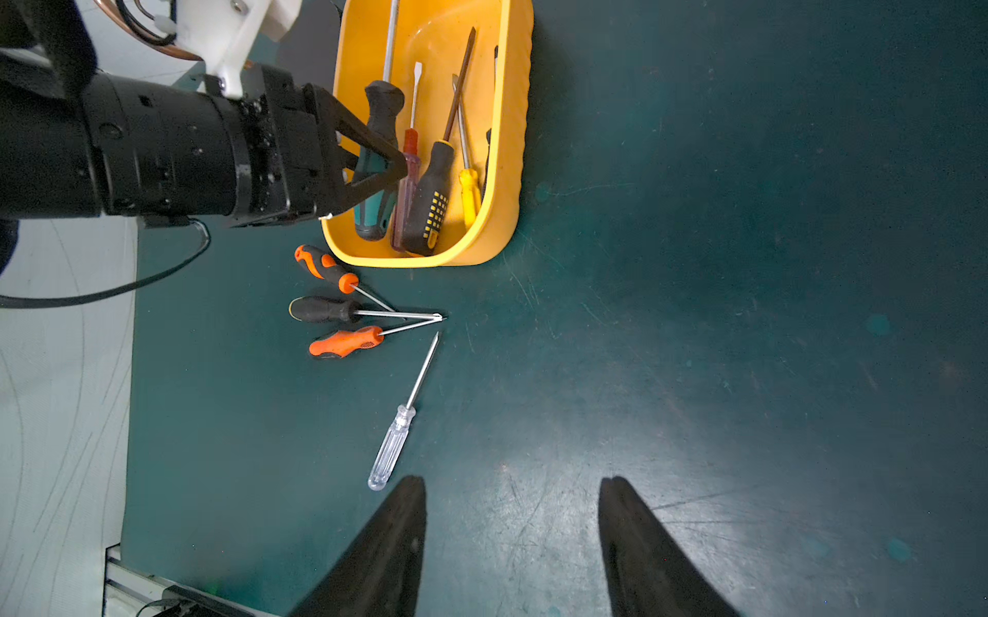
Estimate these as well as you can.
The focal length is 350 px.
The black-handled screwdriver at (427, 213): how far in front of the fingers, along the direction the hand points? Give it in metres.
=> 0.235
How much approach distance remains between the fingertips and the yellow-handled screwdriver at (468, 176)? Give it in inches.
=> 9.3
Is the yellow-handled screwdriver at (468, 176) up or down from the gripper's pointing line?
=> up
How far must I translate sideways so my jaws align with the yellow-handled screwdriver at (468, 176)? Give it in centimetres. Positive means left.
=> 2.6
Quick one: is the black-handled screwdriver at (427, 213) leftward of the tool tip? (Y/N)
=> Y
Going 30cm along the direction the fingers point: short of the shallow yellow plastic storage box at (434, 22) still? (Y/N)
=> Y
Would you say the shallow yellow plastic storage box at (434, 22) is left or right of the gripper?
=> left
